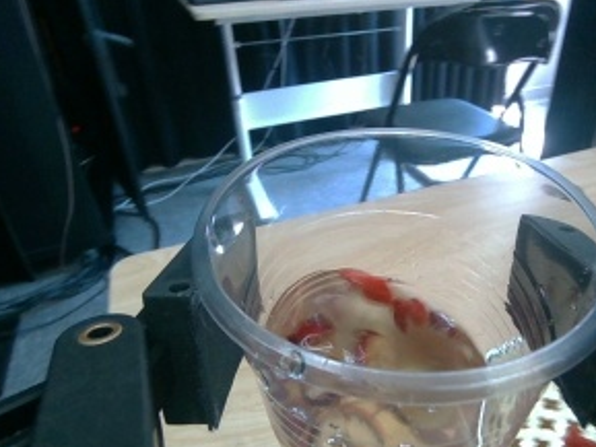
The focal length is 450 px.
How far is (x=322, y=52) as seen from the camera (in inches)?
79.68

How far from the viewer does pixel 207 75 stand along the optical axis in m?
2.021

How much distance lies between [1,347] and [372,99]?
5.252 feet

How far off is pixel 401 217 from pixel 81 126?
1668mm

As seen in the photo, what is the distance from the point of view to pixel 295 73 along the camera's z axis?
6.695 feet

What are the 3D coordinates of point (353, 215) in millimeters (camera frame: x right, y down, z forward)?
(17, -2, 134)

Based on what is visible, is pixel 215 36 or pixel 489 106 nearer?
pixel 215 36

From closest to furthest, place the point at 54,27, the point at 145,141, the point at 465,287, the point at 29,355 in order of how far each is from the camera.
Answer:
the point at 465,287, the point at 29,355, the point at 54,27, the point at 145,141

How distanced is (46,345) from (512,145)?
1.384 metres

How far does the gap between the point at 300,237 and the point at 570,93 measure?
1.632 meters

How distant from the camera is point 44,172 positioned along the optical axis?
1.262 m

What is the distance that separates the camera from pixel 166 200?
1.919 m

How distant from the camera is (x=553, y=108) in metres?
1.447

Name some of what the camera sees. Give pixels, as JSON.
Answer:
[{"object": "clear plastic cup", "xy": [403, 324]}]

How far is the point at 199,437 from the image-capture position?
1.014ft

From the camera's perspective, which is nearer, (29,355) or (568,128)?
(29,355)

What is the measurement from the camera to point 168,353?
7.7cm

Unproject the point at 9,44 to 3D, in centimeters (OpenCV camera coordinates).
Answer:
(-66.5, -41.6, 110.6)
